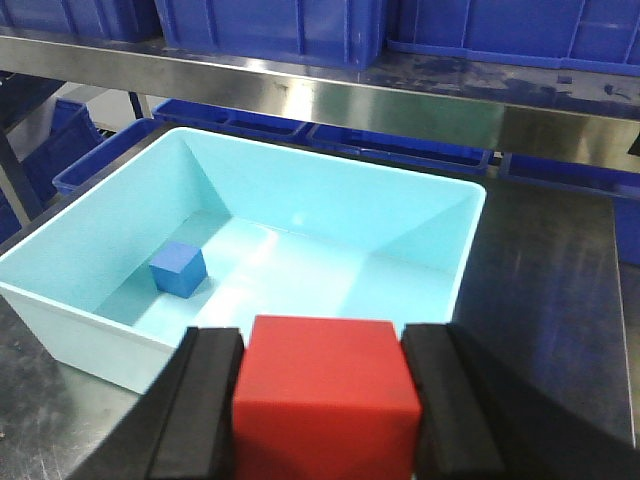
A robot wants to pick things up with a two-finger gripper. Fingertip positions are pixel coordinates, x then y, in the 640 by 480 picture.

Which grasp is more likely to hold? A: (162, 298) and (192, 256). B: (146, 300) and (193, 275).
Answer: A

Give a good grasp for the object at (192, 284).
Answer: [[138, 302], [211, 251]]

